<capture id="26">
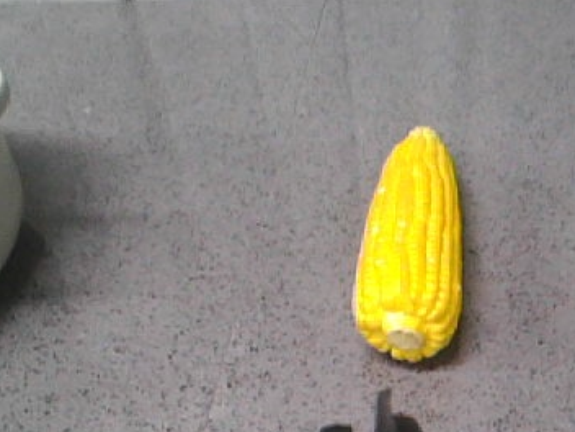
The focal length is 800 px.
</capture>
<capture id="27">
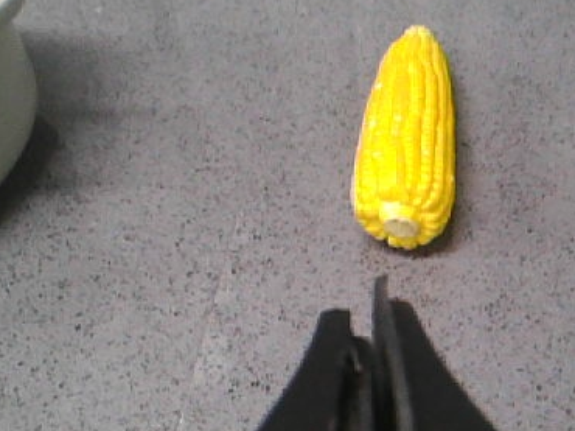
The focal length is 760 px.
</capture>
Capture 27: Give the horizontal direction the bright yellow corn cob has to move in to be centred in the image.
Left
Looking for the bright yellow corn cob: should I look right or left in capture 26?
Right
